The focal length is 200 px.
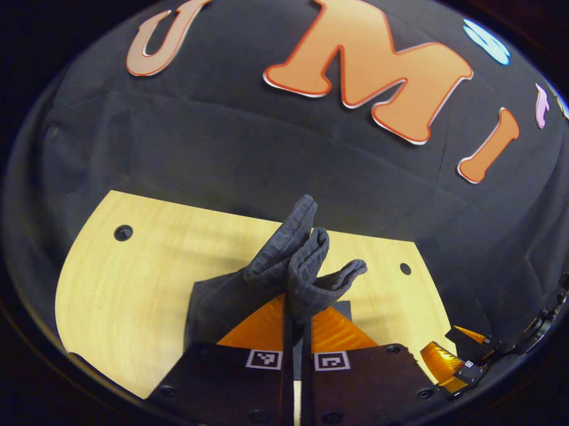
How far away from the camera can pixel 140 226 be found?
0.337 m

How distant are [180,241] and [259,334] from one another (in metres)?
0.328

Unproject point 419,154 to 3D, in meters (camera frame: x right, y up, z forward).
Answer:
(0.274, 0.139, 0.323)

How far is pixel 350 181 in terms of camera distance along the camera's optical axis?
0.397m

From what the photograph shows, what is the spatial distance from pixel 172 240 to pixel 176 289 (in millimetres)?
115

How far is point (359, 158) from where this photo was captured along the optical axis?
0.354m

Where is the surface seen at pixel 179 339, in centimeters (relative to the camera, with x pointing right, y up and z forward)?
(-16.4, -21.5, 21.1)

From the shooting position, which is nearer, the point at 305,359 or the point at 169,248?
the point at 305,359

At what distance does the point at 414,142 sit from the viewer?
308mm

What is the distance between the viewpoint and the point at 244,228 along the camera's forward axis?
0.416 metres

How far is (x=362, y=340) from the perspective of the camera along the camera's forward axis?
7.1 centimetres

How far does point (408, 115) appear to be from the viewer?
10.62 inches

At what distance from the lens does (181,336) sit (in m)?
0.217

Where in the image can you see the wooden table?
(119, 285)

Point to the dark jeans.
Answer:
(299,259)

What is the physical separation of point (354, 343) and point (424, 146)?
0.411 meters

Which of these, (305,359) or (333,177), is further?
(333,177)

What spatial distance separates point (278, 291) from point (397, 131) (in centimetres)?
36.1

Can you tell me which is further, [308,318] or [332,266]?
[332,266]
